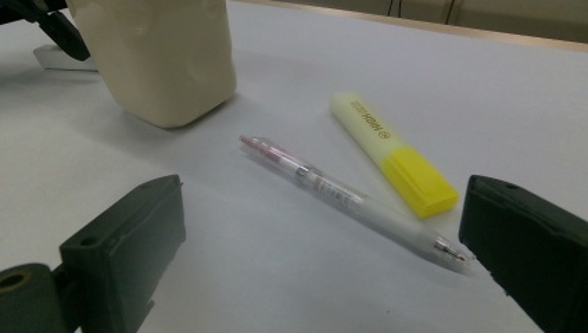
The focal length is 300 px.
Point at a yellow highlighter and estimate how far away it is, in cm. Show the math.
Location: (393, 151)
Edge pixels: (377, 165), (406, 141)
Size in the image = √((406 - 377)² + (165 - 141)²) = 38 px
Real size ≈ 2.3 cm
Distance = focal length · real size / size in the image = 300 · 2.3 / 38 = 18.2 cm
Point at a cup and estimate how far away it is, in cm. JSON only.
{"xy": [160, 56], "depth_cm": 18.3}
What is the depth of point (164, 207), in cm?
7.9
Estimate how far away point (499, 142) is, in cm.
20.5
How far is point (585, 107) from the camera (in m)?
0.233
